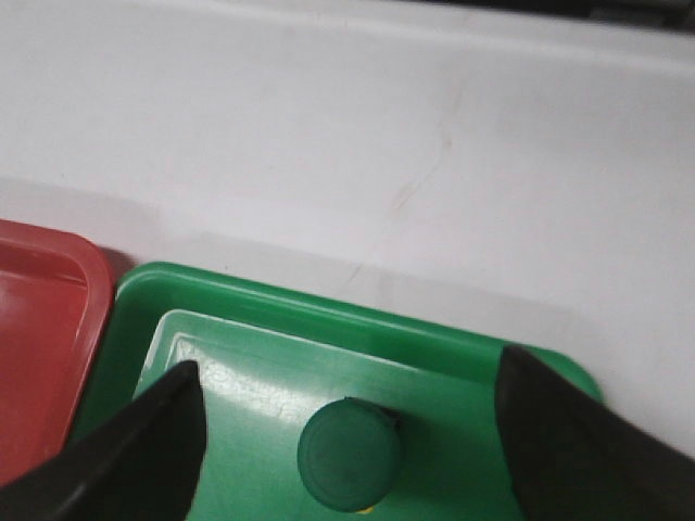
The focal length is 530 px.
Farther one, the surface at (x=96, y=101) or the surface at (x=604, y=420)?
[1] the surface at (x=96, y=101)
[2] the surface at (x=604, y=420)
Answer: 1
Farther one, the surface at (x=124, y=25) or the surface at (x=139, y=314)?
[1] the surface at (x=124, y=25)
[2] the surface at (x=139, y=314)
Answer: 1
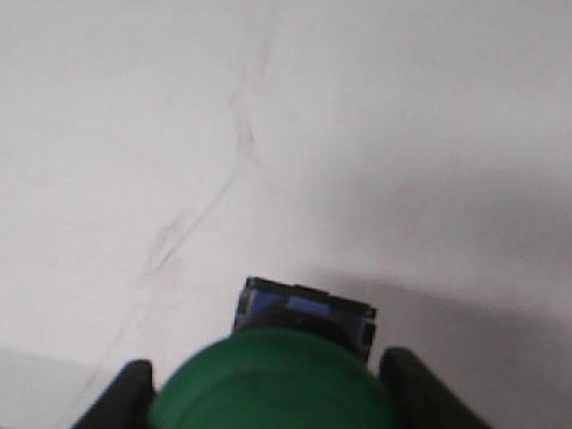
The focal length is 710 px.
Farther one, the surface at (x=151, y=415) or the surface at (x=477, y=73)?
[1] the surface at (x=477, y=73)
[2] the surface at (x=151, y=415)
Answer: 1
Farther one, the surface at (x=380, y=405) or the surface at (x=368, y=221)?
[1] the surface at (x=368, y=221)
[2] the surface at (x=380, y=405)
Answer: 1
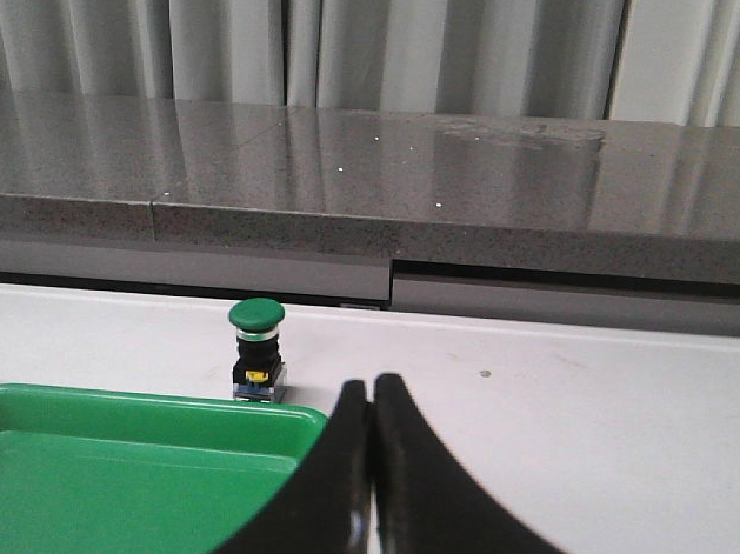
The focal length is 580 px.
Farther one, the surface at (x=282, y=439) or the surface at (x=106, y=278)?
[1] the surface at (x=106, y=278)
[2] the surface at (x=282, y=439)
Answer: 1
Farther one, the surface at (x=117, y=51) or the surface at (x=492, y=272)?
[1] the surface at (x=117, y=51)
[2] the surface at (x=492, y=272)
Answer: 1
